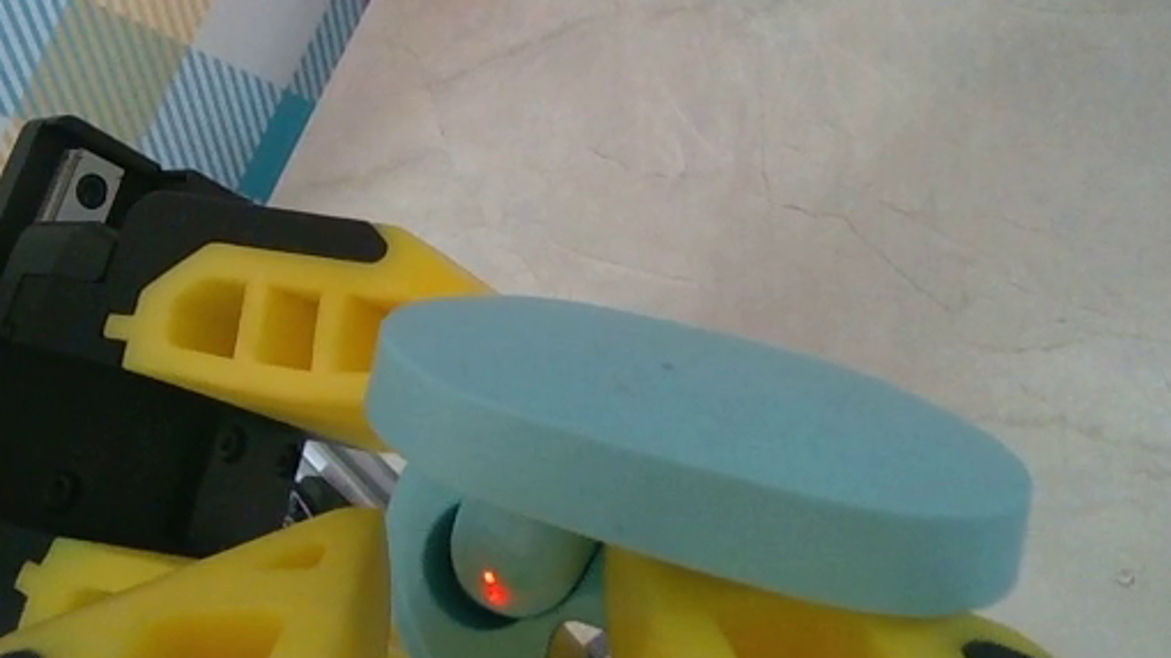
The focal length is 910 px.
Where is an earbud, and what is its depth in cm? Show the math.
Location: (516, 564)
Opposite edges: (449, 543), (573, 586)
Size in the image = √((573 − 449)² + (586 − 543)²) = 131 px
Physical size ≈ 1.4 cm
Depth = focal length × physical size / size in the image = 910 × 1.4 / 131 = 9.7 cm
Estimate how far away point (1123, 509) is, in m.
0.311
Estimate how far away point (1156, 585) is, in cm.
30.1
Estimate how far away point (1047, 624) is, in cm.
31.6
